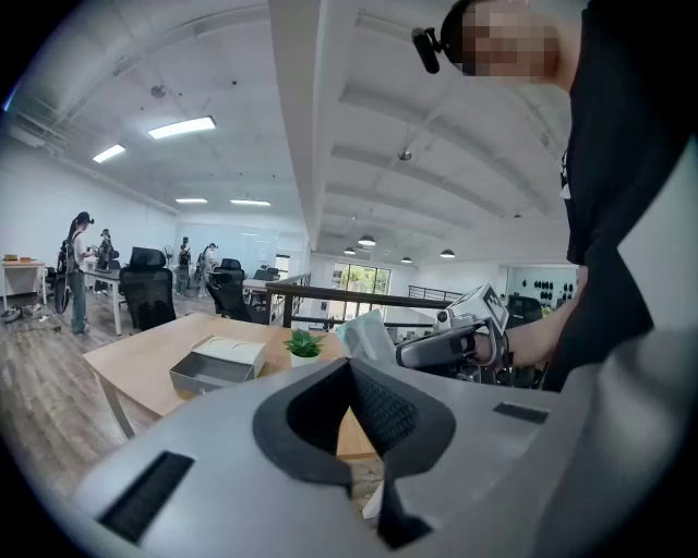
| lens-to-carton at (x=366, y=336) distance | 0.5 ft |
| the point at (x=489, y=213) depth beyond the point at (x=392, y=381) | 12.8 ft |
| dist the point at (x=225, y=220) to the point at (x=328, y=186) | 12.8 ft |
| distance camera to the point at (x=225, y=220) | 16.0 ft |
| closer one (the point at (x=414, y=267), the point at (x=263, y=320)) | The point at (x=263, y=320) |
